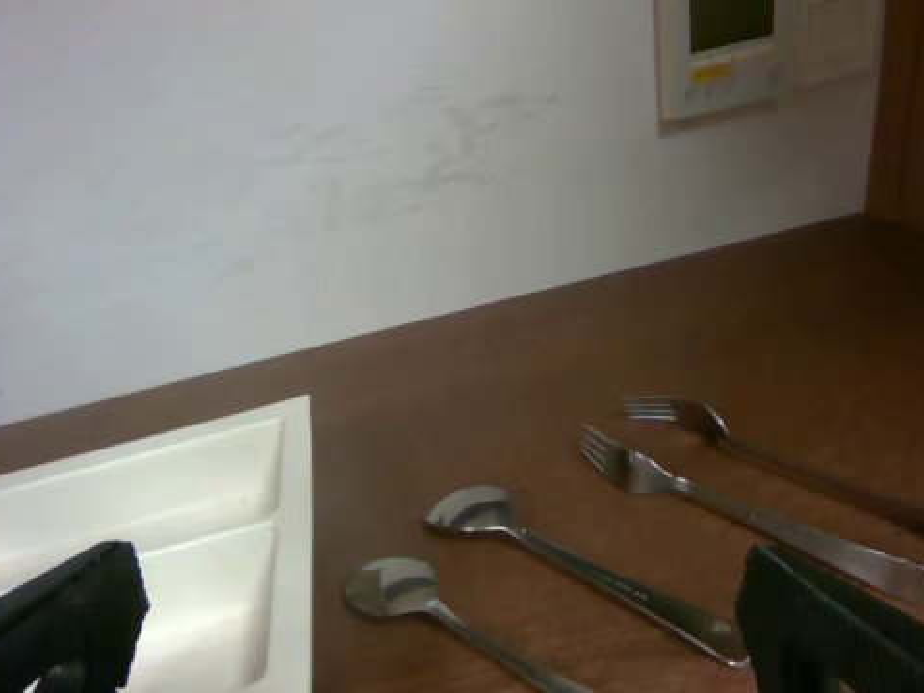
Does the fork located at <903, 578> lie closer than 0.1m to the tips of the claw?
No
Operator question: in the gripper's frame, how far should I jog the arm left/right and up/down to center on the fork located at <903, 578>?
0.209m right and 0.138m down
